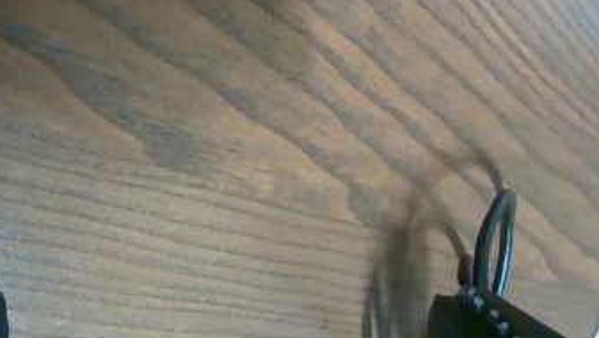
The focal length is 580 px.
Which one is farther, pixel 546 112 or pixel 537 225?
pixel 537 225

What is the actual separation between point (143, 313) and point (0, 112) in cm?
6.7

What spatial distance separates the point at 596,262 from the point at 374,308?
22.0 centimetres

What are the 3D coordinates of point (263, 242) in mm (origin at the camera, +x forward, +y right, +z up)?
(175, -11, -22)

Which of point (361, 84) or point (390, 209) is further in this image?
point (390, 209)

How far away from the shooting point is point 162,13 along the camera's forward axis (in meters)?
0.128

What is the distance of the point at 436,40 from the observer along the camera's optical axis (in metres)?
0.204

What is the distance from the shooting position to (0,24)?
0.341 feet

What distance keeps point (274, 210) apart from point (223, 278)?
0.081 feet

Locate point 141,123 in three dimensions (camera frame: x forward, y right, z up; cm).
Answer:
(13.3, -3.8, 1.1)

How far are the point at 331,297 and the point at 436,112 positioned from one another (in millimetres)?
76

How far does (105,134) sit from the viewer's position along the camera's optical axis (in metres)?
0.128

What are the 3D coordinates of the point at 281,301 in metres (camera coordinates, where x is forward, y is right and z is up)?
(0.189, -0.006, -0.042)

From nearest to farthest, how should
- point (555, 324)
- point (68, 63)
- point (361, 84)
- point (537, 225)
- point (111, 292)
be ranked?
point (68, 63) < point (111, 292) < point (361, 84) < point (537, 225) < point (555, 324)

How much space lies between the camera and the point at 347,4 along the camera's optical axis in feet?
0.554

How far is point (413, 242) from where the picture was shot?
0.233 metres

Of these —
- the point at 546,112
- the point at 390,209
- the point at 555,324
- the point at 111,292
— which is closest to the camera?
the point at 111,292

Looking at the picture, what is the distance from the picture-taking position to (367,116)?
0.191 m

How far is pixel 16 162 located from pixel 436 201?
16.5cm

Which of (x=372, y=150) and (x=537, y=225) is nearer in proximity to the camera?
(x=372, y=150)

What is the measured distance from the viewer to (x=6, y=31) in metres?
0.105

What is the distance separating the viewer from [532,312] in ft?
1.110
